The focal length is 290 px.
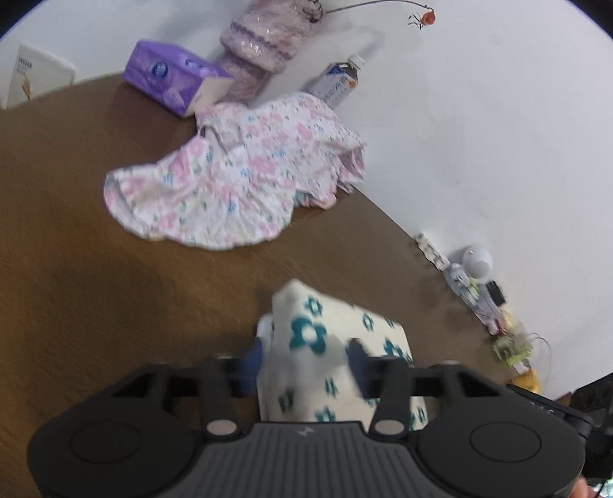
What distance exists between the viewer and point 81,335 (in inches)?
4.84

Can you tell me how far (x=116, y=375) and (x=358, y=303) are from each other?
0.262 meters

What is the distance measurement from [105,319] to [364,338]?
17.4 centimetres

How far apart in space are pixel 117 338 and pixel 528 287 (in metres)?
0.986

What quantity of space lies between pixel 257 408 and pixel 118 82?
0.440 m

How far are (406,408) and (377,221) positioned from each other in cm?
50.8

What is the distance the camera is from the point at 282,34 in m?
0.323

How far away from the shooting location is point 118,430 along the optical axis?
0.051 metres

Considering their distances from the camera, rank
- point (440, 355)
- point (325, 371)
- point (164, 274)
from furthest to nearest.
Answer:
point (440, 355), point (164, 274), point (325, 371)

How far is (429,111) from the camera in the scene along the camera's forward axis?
469mm

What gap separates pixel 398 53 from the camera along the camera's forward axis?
1.319ft

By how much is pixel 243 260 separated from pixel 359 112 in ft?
1.427

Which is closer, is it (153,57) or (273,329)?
(273,329)

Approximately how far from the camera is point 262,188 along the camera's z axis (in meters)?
0.291

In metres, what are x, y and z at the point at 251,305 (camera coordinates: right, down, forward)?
(-0.044, 0.022, 0.224)

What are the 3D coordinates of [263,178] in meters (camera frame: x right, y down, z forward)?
(-0.046, -0.106, 0.290)

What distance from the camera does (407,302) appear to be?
0.422m

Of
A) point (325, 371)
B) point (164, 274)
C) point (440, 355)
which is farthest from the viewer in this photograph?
point (440, 355)

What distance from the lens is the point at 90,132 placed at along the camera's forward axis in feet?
0.645

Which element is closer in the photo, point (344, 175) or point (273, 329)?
point (273, 329)

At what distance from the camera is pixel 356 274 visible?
0.366 meters

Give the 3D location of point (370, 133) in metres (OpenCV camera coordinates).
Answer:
(0.131, -0.296, 0.523)
